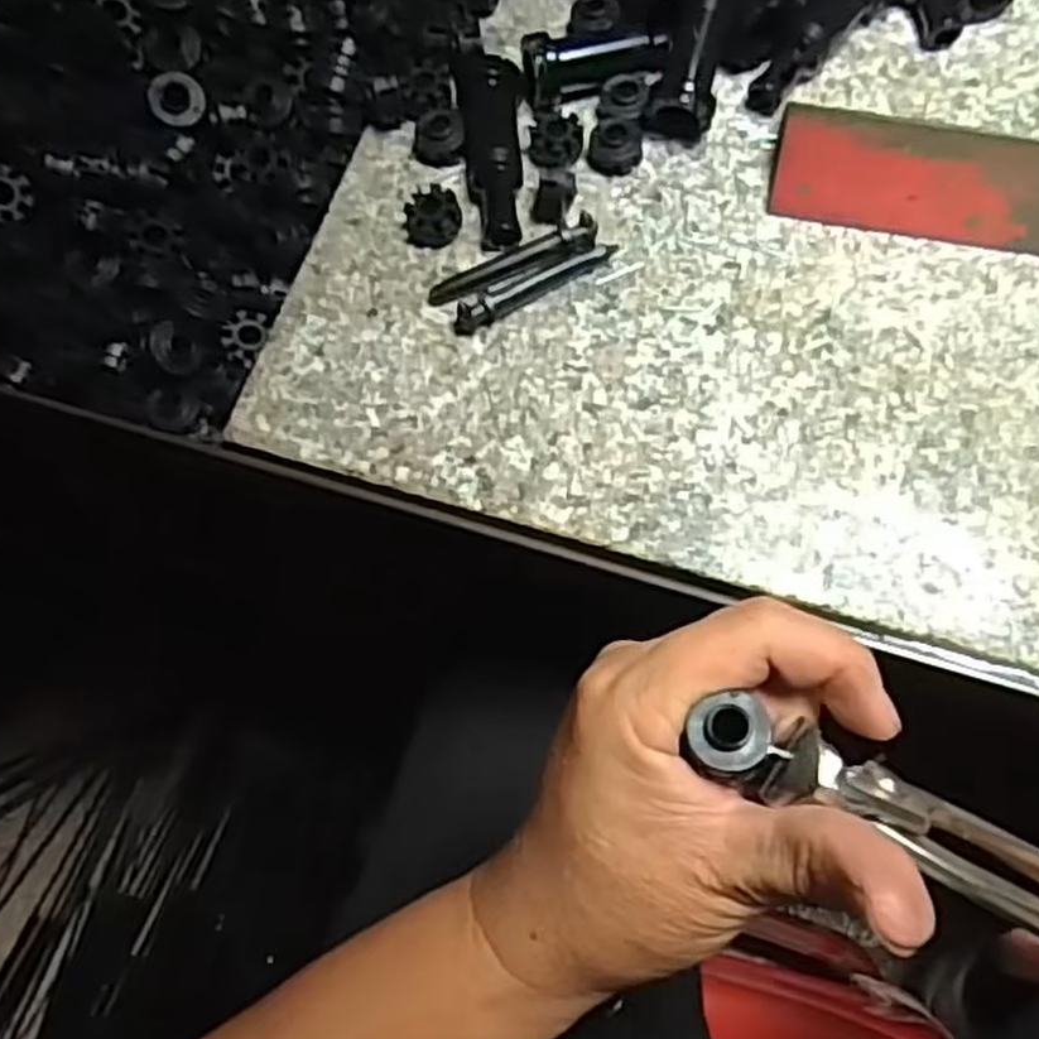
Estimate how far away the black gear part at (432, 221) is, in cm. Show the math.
Edges: (433, 183), (433, 250)
Real size: about 2.4 cm
Size in pixels = 250 - 183 = 67 px
Focal length: about 960 px
Distance = focal length * real size / size in pixels = 960 * 2.4 / 67 = 34.4 cm
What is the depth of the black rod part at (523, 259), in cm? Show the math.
Edges: (429, 305), (596, 225)
Real size: about 6.4 cm
Size in pixels = sqrt((596 - 429)^2 + (305 - 225)^2) = 185 px
Distance = focal length * real size / size in pixels = 960 * 6.4 / 185 = 33.2 cm
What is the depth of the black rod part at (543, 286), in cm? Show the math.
Edges: (452, 325), (613, 257)
Real size: about 6.0 cm
Size in pixels = sqrt((613 - 452)^2 + (325 - 257)^2) = 175 px
Distance = focal length * real size / size in pixels = 960 * 6.0 / 175 = 32.9 cm
